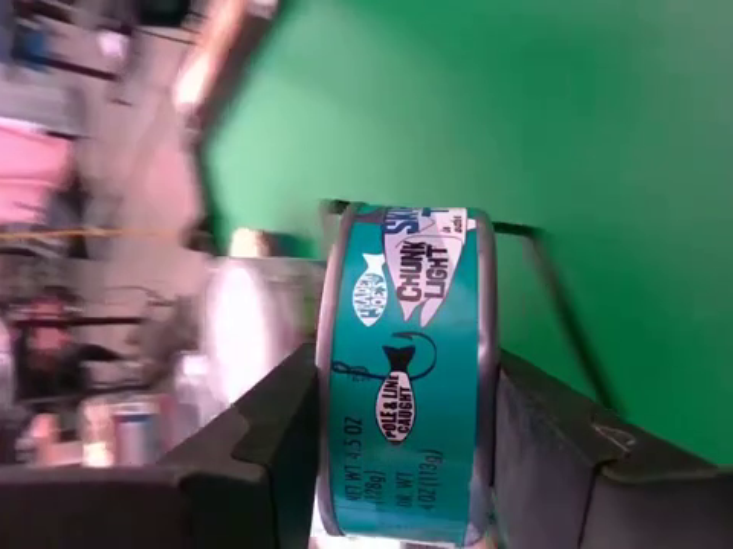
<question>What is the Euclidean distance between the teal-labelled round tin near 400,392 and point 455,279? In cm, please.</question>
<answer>2.3 cm</answer>
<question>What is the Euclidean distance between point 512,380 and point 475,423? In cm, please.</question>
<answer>1.0 cm</answer>
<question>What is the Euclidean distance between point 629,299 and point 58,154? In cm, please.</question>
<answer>515.0 cm</answer>
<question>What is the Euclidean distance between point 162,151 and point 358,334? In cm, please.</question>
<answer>393.7 cm</answer>
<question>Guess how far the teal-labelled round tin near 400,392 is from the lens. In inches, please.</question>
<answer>3.5 in</answer>
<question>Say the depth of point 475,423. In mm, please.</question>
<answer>88 mm</answer>
